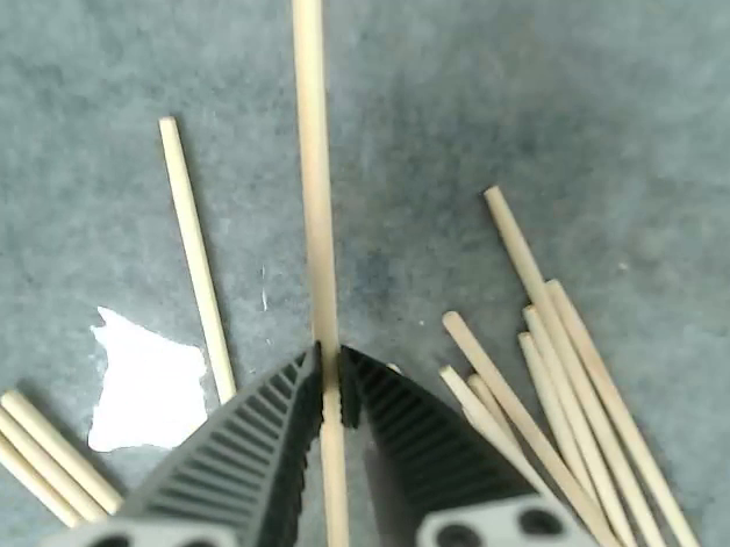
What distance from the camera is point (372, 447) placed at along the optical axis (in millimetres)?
97

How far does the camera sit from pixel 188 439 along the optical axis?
94mm

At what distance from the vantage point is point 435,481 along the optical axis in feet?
0.28

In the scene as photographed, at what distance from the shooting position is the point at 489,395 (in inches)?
6.88

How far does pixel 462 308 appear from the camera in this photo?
16.9 centimetres

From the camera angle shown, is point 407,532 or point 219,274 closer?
point 407,532

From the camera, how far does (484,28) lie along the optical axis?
0.494 feet

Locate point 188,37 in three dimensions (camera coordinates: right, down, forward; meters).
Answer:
(-0.049, -0.066, 0.147)

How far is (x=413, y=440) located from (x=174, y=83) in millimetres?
119

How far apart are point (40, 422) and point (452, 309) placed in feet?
0.45

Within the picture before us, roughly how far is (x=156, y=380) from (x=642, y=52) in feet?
0.58

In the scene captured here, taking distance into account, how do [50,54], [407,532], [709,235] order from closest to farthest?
1. [407,532]
2. [50,54]
3. [709,235]

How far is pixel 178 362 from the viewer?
0.548ft

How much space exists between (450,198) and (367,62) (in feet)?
0.15

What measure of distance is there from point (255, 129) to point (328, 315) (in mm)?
62

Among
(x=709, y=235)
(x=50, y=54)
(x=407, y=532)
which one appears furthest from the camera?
(x=709, y=235)

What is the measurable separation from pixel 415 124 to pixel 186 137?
6.7cm

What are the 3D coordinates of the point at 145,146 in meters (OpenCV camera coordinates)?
(-0.064, -0.037, 0.153)

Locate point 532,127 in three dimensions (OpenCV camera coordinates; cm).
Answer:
(5.0, -4.4, 15.8)

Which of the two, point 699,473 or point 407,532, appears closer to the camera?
point 407,532

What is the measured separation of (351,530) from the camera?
0.598 ft

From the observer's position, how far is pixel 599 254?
0.17m
